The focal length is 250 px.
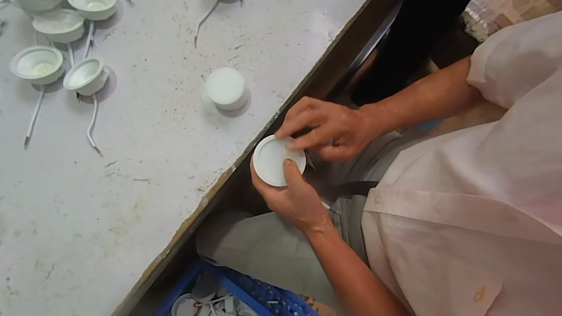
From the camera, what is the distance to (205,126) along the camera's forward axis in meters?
0.416

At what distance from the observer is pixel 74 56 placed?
445 mm

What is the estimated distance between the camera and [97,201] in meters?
0.393

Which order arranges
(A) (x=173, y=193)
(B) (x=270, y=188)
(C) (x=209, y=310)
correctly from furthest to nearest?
(C) (x=209, y=310)
(A) (x=173, y=193)
(B) (x=270, y=188)

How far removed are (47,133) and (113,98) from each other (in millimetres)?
118

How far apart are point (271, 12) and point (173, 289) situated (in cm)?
73.0

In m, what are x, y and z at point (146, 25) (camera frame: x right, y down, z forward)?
(-0.246, -0.244, 0.459)

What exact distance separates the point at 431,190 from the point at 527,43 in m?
0.193

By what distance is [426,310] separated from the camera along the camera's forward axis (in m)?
0.271

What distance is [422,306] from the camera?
27.6 centimetres

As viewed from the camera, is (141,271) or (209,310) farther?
(209,310)

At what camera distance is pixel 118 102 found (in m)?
0.426

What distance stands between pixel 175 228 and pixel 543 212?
408 mm

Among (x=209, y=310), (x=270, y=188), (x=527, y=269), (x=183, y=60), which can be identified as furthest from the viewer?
(x=209, y=310)

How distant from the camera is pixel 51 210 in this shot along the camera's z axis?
0.390 meters

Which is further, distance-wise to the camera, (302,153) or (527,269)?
(302,153)

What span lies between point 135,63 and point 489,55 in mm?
541

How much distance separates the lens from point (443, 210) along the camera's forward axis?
10.71 inches

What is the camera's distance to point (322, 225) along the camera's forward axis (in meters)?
0.327

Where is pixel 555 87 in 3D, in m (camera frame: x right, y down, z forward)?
(0.244, -0.063, 0.222)

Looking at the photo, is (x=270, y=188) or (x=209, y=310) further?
(x=209, y=310)

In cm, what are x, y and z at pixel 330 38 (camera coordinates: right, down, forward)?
(9.0, -21.4, 44.8)

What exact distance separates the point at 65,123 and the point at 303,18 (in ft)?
1.475
